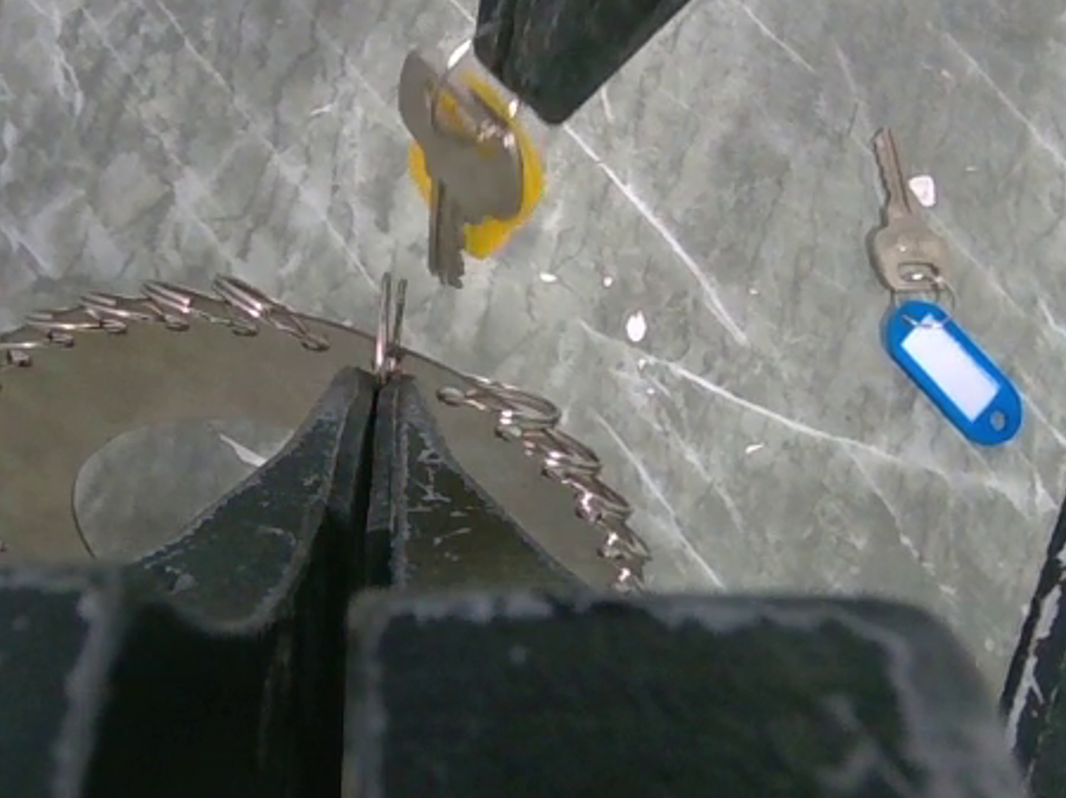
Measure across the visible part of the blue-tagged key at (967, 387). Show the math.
Physical span ≈ 4.9 cm
Edges: (896, 309), (1013, 437)
Span in pixels = sqrt((1013 - 896)^2 + (437 - 309)^2) = 173 px
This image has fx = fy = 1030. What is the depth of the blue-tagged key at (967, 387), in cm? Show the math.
Distance from the camera = focal length * physical span / span in pixels = 1030 * 4.9 / 173 = 29.2 cm
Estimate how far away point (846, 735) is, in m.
0.031
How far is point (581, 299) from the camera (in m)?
0.291
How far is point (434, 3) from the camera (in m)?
0.312
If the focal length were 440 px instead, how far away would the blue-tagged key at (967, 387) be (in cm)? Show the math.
Distance from the camera = focal length * physical span / span in pixels = 440 * 4.9 / 173 = 12.5 cm
